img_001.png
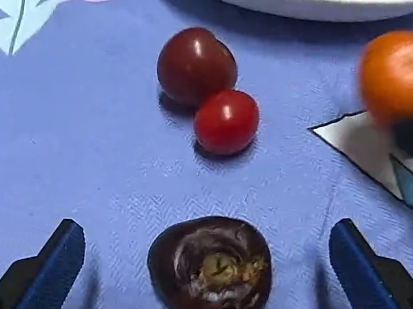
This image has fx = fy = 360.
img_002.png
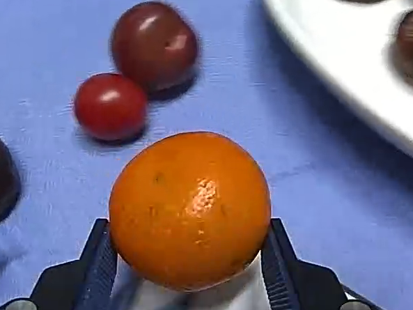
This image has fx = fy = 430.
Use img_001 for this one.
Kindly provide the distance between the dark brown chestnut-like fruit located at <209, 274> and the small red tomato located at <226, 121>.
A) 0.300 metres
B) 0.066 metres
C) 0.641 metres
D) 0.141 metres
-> B
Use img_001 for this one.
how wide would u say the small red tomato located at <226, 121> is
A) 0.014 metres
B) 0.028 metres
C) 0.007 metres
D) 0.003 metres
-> B
